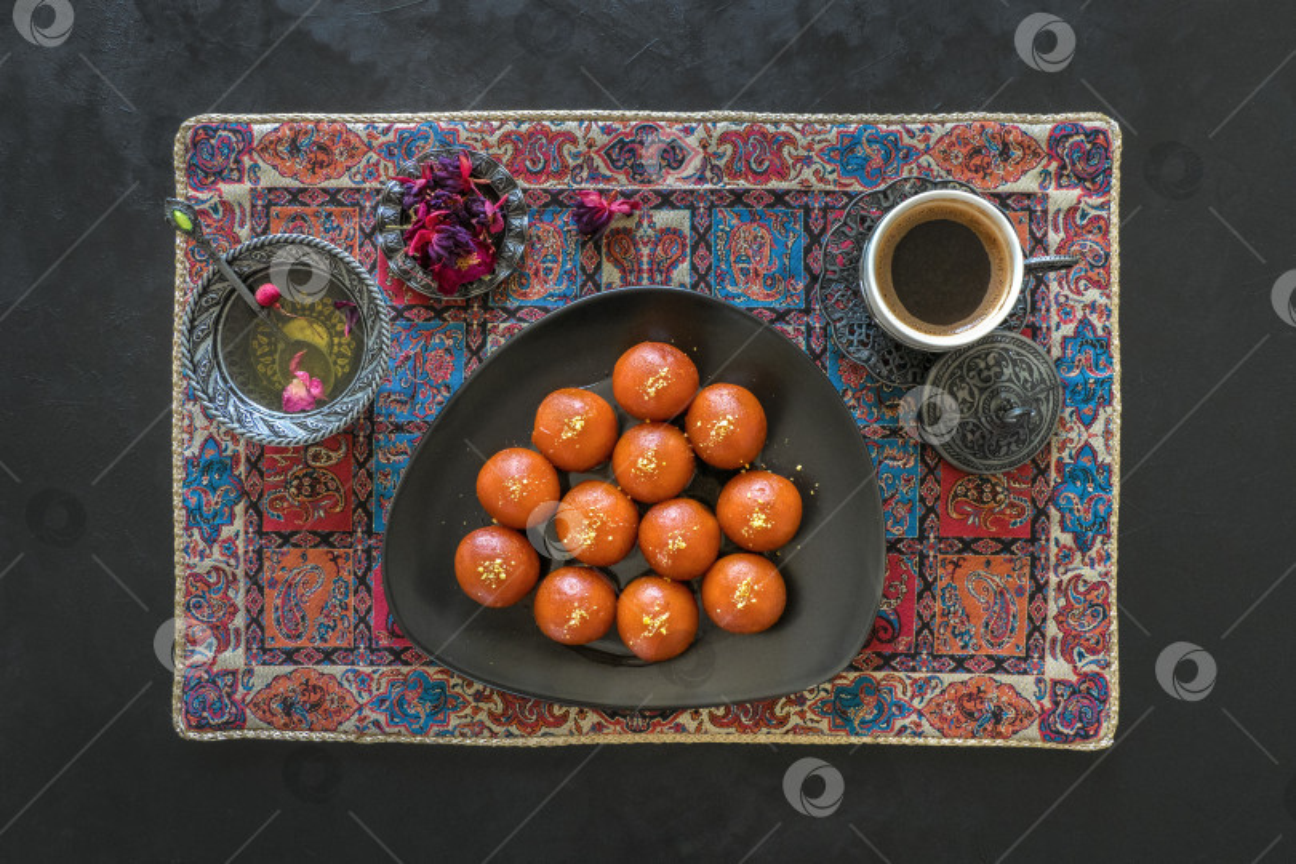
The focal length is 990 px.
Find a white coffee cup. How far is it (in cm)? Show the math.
Location: (994, 248)
Edges: (863, 292), (1071, 260)
Span in the image = √((1071 − 863)² + (292 − 260)²) = 210 px
True span ≈ 9.6 cm
Depth = focal length × true span ÷ span in the image = 990 × 9.6 ÷ 210 = 45.3 cm
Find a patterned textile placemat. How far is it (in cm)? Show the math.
Location: (743, 247)
Edges: (173, 432), (1114, 426)
Span in the image = √((1114 − 173)² + (432 − 426)²) = 941 px
True span ≈ 48.0 cm
Depth = focal length × true span ÷ span in the image = 990 × 48.0 ÷ 941 = 50.5 cm
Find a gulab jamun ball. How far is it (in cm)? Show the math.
Location: (655, 381)
Edges: (613, 383), (696, 380)
Span in the image = √((696 − 613)² + (383 − 380)²) = 83 px
True span ≈ 3.8 cm
Depth = focal length × true span ÷ span in the image = 990 × 3.8 ÷ 83 = 45.3 cm
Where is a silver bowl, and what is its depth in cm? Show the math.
Location: (224, 333)
Edges: (205, 408), (362, 268)
Span in the image = √((362 − 205)² + (408 − 268)²) = 210 px
True span ≈ 10.2 cm
Depth = focal length × true span ÷ span in the image = 990 × 10.2 ÷ 210 = 48.1 cm
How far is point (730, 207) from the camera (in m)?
0.51
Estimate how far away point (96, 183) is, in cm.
52.5
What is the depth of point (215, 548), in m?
0.51
